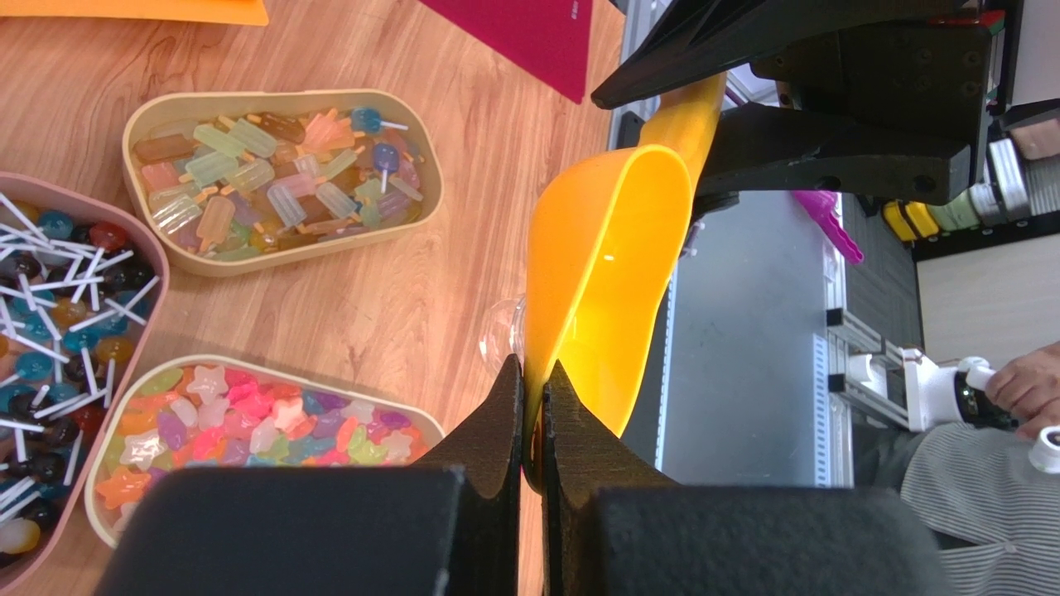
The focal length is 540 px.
Q1. What is the maximum extent of the gummy tray at (178, 106) (inches)?
A1. About 7.6 inches

Q2. Need depth of the gummy tray at (178, 106) from the camera. [inches]
A2. About 12.1 inches

